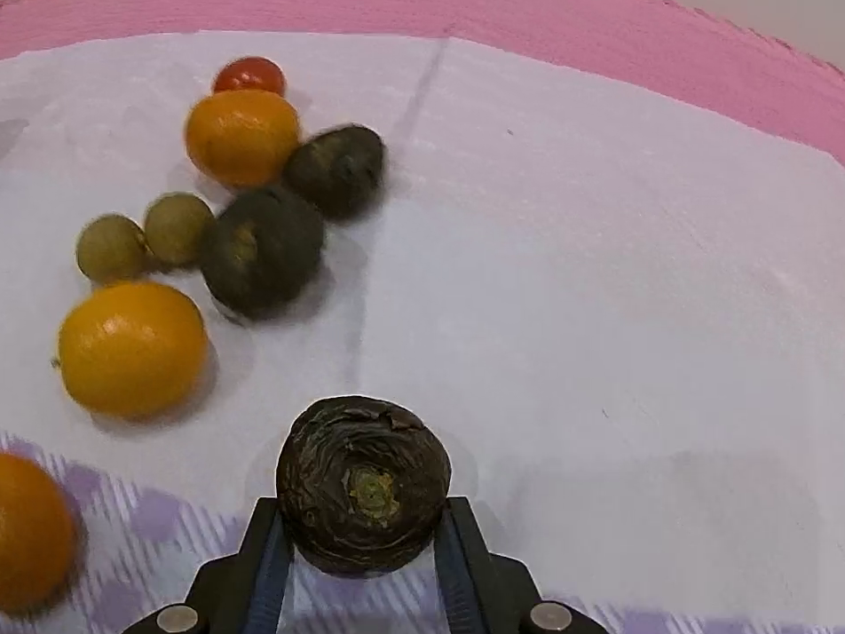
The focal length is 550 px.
Turn this picture upside down. Is the brown round fruit seen at column 178, row 218 then on the right or left of the dark wrinkled round fruit seen at column 361, row 475? right
If pixels are streamed from the bottom row upward, does the dark wrinkled round fruit seen at column 361, row 475 arrive before the red tomato seen at column 263, row 74? yes
With y growing downward, would a filter keeping objects whose y is smaller than the y of the dark wrinkled round fruit seen at column 361, row 475 keep the brown round fruit seen at column 178, row 218? yes
Tap the brown round fruit seen at column 178, row 218 on its right side, camera view. Does the brown round fruit seen at column 178, row 218 end up closer or farther, relative to the dark wrinkled round fruit seen at column 361, row 475? farther
If a sensor reports each object's distance from the lens in meters, which reading would be lower, the red tomato seen at column 263, row 74 or the dark wrinkled round fruit seen at column 361, row 475? the dark wrinkled round fruit
